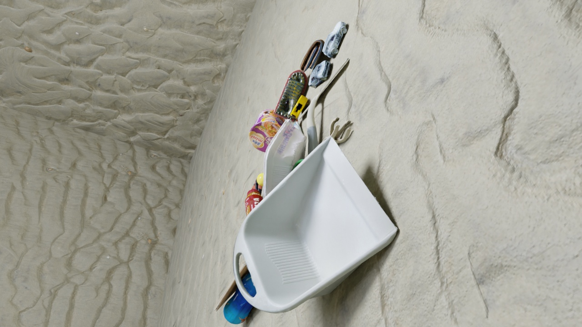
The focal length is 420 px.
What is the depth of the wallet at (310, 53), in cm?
111.1
